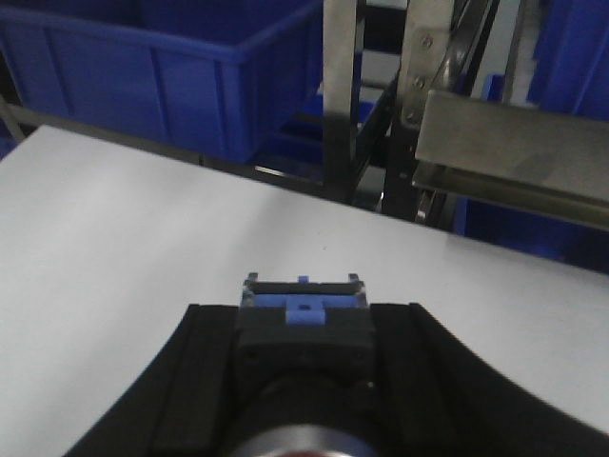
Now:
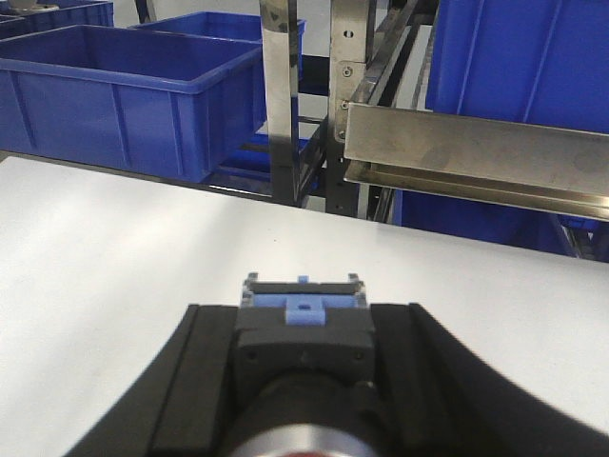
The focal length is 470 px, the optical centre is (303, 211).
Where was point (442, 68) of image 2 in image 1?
[559, 53]
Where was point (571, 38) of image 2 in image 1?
out of view
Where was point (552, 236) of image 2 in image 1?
out of view
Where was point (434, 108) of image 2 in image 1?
[540, 102]
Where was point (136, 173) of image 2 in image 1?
[176, 147]
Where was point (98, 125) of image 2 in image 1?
[136, 92]
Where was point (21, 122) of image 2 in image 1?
[57, 83]
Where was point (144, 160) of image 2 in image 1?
[184, 133]
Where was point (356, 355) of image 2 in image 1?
moved
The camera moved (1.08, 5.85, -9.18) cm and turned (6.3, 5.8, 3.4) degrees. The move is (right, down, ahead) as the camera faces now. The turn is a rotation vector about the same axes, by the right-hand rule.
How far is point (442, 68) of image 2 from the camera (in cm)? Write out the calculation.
In image 1: (559, 53)
Lens distortion: small
Without the rotation = (559, 53) rotated by (-6.3, -5.8, -3.4) degrees = (486, 102)
Shift in x = 486 − 442 = 44 px
Pixels from centre = 486 − 303 = 183 px
Depth = (focal length × move right − pixels from centre × move ahead) / shift = (470 × 1.08 − 183 × (-9.18)) / 44 = (507.6 − (-1679.94)) / 44 = 2187.54 / 44 = 49.7 cm
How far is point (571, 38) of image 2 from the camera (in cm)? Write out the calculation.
In image 1: out of view, so can't triangulate
Depth ≈ 44.6 cm
